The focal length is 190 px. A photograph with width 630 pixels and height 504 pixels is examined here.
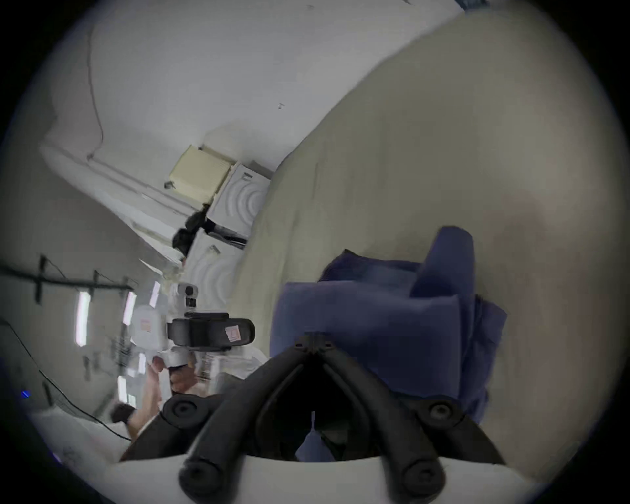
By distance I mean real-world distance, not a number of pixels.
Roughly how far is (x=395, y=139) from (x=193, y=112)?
1569mm

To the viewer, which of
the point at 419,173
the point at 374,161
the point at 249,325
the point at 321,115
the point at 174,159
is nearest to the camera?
the point at 419,173

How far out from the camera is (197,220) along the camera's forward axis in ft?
3.87

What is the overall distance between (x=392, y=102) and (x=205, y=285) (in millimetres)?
1270

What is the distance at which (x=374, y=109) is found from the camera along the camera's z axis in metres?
0.33

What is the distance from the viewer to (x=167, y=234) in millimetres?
1897

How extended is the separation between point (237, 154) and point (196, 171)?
1.242ft

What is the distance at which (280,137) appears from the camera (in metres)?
1.17

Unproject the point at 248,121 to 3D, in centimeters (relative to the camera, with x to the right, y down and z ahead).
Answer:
(-47.2, -92.6, 105.8)

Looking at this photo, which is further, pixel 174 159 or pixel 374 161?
pixel 174 159

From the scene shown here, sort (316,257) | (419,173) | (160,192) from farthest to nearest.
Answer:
1. (160,192)
2. (316,257)
3. (419,173)

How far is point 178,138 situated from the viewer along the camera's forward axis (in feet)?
3.98

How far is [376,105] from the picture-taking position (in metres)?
0.33

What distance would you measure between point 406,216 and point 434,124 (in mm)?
132

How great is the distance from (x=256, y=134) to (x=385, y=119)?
4.039 ft

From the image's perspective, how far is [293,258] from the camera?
1.300ft

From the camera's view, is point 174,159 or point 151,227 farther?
point 151,227

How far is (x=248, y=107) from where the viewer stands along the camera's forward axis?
94.4 centimetres

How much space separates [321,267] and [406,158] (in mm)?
192

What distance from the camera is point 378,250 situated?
0.19 meters

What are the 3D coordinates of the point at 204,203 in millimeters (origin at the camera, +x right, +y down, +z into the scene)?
(-990, -435, 1443)

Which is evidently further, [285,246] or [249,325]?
[285,246]

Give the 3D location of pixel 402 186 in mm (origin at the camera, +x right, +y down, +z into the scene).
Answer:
(97, -73, 186)
